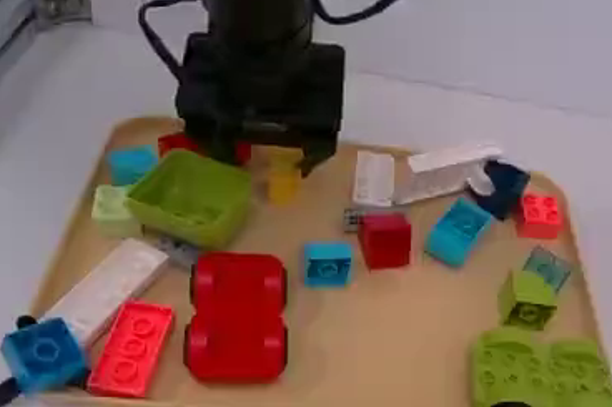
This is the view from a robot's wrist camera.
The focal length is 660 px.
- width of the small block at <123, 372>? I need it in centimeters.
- 3.4 cm
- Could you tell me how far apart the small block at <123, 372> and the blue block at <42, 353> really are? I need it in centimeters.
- 4.5 cm
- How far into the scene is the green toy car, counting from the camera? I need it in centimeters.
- 41.4 cm
